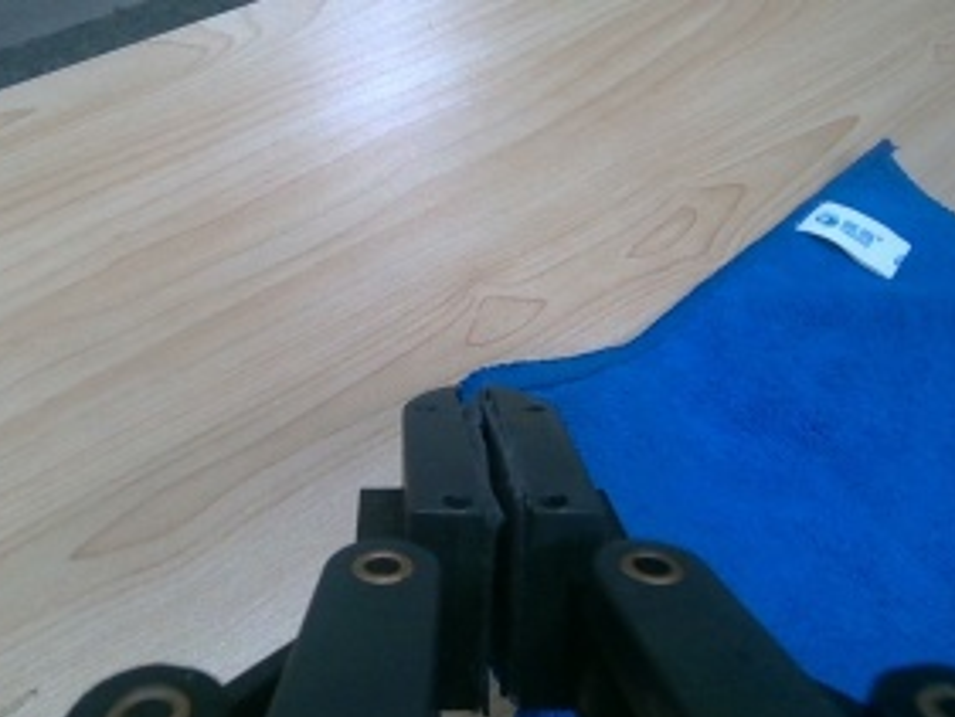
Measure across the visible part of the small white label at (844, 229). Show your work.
Real size ~ 3.3 cm
Opposite edges: (813, 211), (898, 260)
Apparent size = sqrt((898 - 813)**2 + (260 - 211)**2) = 98 px
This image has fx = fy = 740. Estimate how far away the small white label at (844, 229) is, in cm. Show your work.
Depth = focal length * real size / apparent size = 740 * 3.3 / 98 = 24.9 cm
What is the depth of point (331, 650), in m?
0.060
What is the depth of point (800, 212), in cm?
26.6
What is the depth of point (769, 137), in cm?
28.7
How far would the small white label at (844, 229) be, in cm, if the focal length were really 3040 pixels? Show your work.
Depth = focal length * real size / apparent size = 3040 * 3.3 / 98 = 102.4 cm
